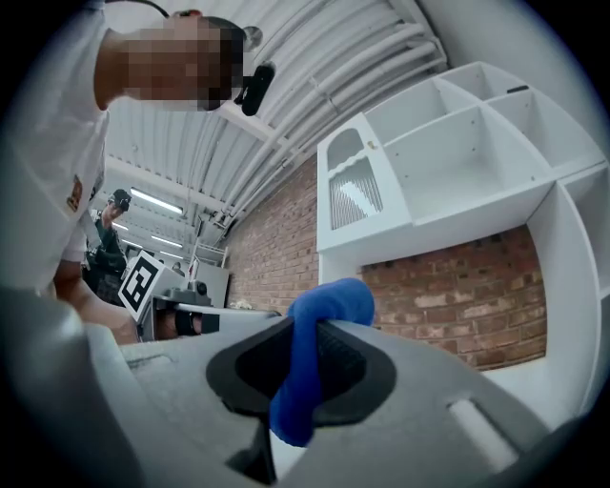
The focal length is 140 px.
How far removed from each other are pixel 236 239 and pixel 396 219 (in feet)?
8.911

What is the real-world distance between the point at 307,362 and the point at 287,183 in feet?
5.966

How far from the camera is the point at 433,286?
0.430m

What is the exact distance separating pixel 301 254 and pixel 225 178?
84.18 inches

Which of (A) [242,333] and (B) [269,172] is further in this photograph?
(B) [269,172]

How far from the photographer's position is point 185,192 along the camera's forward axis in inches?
85.17

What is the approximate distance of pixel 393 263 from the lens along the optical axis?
0.579 meters

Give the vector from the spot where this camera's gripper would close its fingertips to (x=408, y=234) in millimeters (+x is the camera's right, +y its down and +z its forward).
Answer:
(278, -76, 225)

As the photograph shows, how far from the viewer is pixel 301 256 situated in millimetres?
1065

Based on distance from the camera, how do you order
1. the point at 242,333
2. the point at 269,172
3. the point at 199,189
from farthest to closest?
1. the point at 199,189
2. the point at 269,172
3. the point at 242,333

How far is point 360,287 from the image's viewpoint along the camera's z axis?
123 millimetres

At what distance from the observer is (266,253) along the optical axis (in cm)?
150.2

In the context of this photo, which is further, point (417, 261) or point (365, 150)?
point (417, 261)

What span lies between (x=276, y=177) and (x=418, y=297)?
188.2 cm

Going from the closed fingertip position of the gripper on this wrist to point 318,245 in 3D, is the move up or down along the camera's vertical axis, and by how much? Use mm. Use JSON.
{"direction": "up", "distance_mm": 47}

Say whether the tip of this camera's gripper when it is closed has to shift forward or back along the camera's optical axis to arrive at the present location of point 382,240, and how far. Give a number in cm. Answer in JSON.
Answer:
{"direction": "forward", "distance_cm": 26.9}

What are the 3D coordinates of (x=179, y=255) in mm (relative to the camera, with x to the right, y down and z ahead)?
(-4374, 424, 4043)

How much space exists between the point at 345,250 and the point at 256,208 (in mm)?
2128

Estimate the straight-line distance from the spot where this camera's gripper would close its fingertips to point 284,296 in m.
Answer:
1.032

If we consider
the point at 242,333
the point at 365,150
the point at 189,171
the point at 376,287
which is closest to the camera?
the point at 242,333

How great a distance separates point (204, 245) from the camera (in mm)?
2407

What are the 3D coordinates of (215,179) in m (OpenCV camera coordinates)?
(-1.597, -1.143, 2.193)

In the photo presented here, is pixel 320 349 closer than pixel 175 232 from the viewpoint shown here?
Yes

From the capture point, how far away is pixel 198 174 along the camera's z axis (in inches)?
79.33

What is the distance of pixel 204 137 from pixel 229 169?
0.634m

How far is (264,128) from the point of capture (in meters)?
1.382

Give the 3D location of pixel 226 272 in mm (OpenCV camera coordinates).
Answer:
(-1247, 447, 2073)
